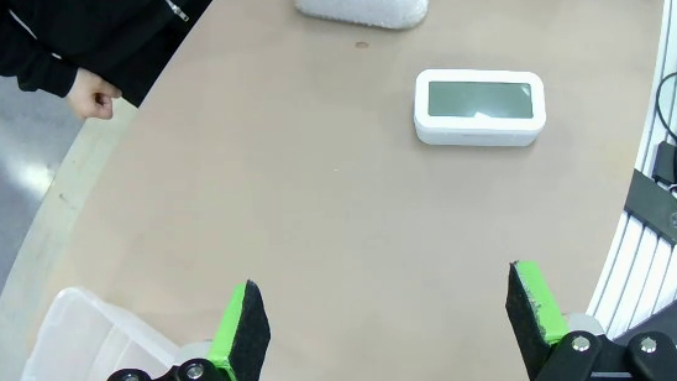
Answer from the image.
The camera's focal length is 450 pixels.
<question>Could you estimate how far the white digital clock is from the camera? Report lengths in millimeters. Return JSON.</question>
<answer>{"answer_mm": 442}</answer>
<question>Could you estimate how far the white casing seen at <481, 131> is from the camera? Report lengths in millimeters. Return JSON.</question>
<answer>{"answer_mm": 440}</answer>
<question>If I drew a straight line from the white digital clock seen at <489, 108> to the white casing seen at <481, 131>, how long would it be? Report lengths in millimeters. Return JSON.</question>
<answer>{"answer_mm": 26}</answer>
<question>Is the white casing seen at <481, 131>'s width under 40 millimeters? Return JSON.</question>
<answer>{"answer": false}</answer>
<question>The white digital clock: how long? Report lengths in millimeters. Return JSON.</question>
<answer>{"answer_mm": 136}</answer>
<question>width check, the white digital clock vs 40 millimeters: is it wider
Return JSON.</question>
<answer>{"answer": true}</answer>
